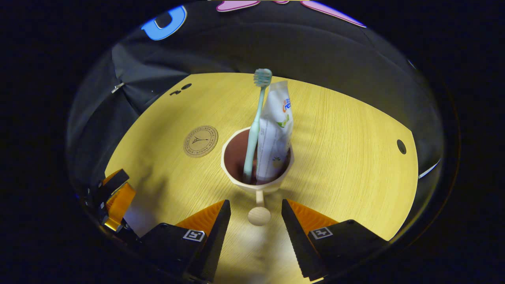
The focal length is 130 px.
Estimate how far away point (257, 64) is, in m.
0.350
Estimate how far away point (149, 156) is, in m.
0.279
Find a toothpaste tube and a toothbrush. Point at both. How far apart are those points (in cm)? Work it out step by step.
Toothpaste tube: pixel (276, 118), depth: about 9.9 cm
Toothbrush: pixel (263, 73), depth: about 10.5 cm
Gap in the image plane: about 5.6 cm
Depth gap = 10.5 - 9.9 = 0.6 cm
Total distance = sqrt(gap in the image plane^2 + depth gap^2) = sqrt(5.6^2 + 0.6^2) = 5.6 cm
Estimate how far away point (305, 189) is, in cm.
18.3
